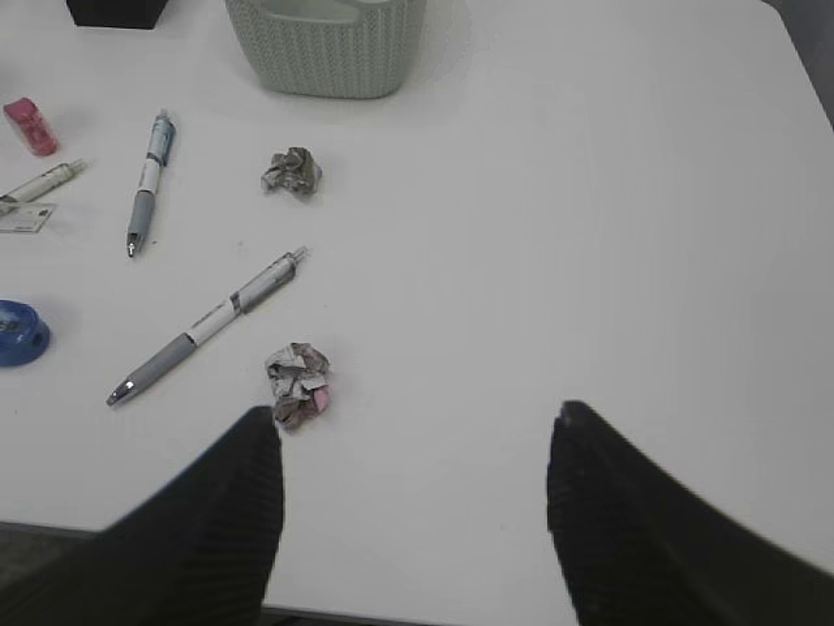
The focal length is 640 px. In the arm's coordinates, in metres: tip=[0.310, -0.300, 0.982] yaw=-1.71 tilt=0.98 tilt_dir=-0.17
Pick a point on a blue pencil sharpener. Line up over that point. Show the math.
Blue pencil sharpener: at (24, 333)
Spot straight below the gripper: (390, 584)
Offset right in the picture ≈ -0.210 m
Offset up in the picture ≈ 0.135 m
Picture right, in the arm's axes = (cos(yaw), sin(yaw)) = (cos(-1.71), sin(-1.71)) = (-0.139, -0.990)
Picture up, in the arm's axes = (-sin(yaw), cos(yaw)) = (0.990, -0.139)
Move = offset right · picture right + offset up · picture up = -0.210 · (-0.139, -0.990) + 0.135 · (0.990, -0.139) = (0.163, 0.189) m
New position = tip + move = (0.310, -0.300) + (0.163, 0.189) = (0.473, -0.111) m
Length of the move = √(0.163² + 0.189²) = 0.250 m
Lined up to begin with (within 0.02 m)? 0.250 ≥ 0.02, so no
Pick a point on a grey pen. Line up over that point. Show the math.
Grey pen: at (163, 131)
Spot straight below the gripper: (390, 584)
Offset right in the picture ≈ -0.172 m
Offset up in the picture ≈ 0.321 m
Picture right, in the arm's axes = (cos(yaw), sin(yaw)) = (cos(-1.71), sin(-1.71)) = (-0.139, -0.990)
Picture up, in the arm's axes = (-sin(yaw), cos(yaw)) = (0.990, -0.139)
Move = offset right · picture right + offset up · picture up = -0.172 · (-0.139, -0.990) + 0.321 · (0.990, -0.139) = (0.342, 0.126) m
New position = tip + move = (0.310, -0.300) + (0.342, 0.126) = (0.652, -0.174) m
Length of the move = √(0.342² + 0.126²) = 0.364 m
Lined up to begin with (within 0.02 m)? 0.364 ≥ 0.02, so no
